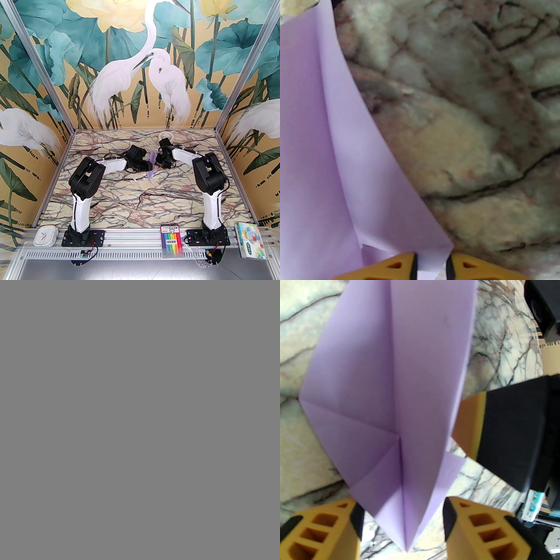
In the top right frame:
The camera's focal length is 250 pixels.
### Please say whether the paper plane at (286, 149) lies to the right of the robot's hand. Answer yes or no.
no

